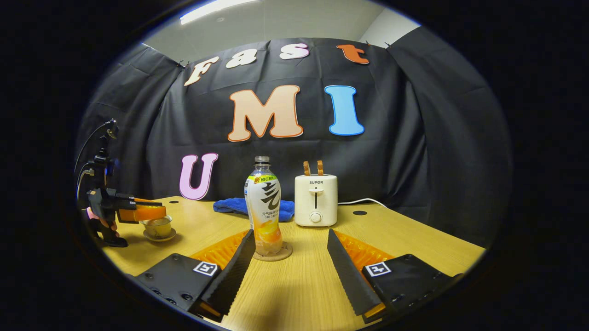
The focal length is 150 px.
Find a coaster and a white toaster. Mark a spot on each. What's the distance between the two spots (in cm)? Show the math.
Coaster: at (285, 252), depth ~ 26.4 cm
White toaster: at (315, 187), depth ~ 40.1 cm
Gap across the image ~ 15.9 cm
Depth gap = 40.1 - 26.4 = 13.7 cm
Distance = sqrt(gap across the image**2 + depth gap**2) = sqrt(15.9**2 + 13.7**2) = 21.0 cm
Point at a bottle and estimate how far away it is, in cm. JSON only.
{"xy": [262, 185], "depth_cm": 23.4}
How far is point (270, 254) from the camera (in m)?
0.248
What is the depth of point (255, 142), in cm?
71.9
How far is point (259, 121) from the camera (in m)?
0.706
